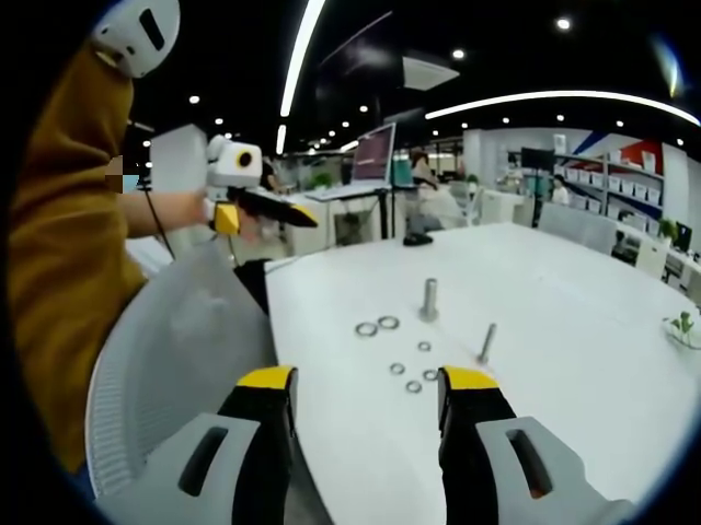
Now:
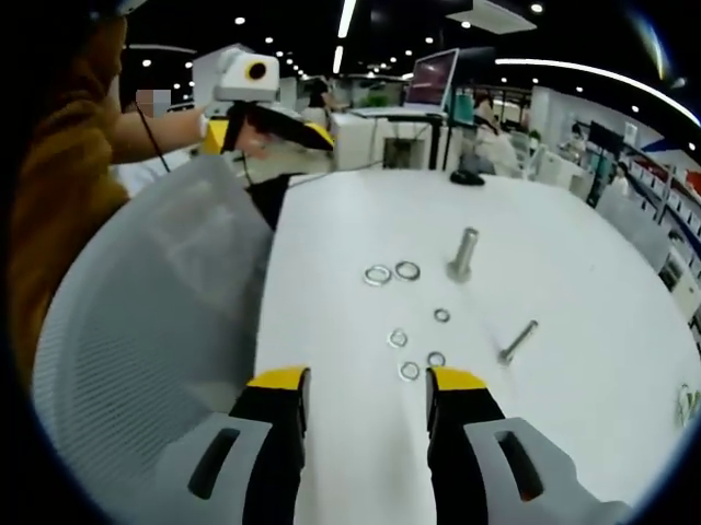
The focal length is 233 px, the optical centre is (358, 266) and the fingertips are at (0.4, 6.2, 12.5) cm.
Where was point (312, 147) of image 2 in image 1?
[299, 225]
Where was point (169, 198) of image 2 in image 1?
[184, 277]
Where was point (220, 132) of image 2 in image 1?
[233, 215]
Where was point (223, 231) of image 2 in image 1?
[230, 310]
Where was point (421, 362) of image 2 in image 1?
[419, 380]
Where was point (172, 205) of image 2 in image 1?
[189, 282]
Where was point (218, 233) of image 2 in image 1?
[227, 311]
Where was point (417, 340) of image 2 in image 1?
[411, 367]
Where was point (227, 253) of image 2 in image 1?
[233, 330]
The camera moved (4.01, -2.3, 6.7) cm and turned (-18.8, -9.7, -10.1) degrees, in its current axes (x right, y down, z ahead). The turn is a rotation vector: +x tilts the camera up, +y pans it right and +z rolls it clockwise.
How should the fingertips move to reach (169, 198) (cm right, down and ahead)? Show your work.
Same point in image 1: (184, 277)
Lens distortion: too large to triangulate
Estimated depth ≈ 18.2 cm
Right of the camera ≈ -20.6 cm
Down from the camera ≈ -7.5 cm
Offset = (right, down, depth) − fingertips = (-20.6, -7.5, 18.2) − (0.4, 6.2, 12.5) = (-21.0, -13.7, 5.7) cm
Would closing now pinch that exact spot? no
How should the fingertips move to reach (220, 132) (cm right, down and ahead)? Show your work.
Same point in image 1: (233, 215)
Lens distortion: too large to triangulate
Estimated depth ≈ 14.5 cm
Right of the camera ≈ -11.5 cm
Down from the camera ≈ -11.2 cm
Offset = (right, down, depth) − fingertips = (-11.5, -11.2, 14.5) − (0.4, 6.2, 12.5) = (-11.9, -17.4, 2.0) cm
Would closing now pinch that exact spot? no
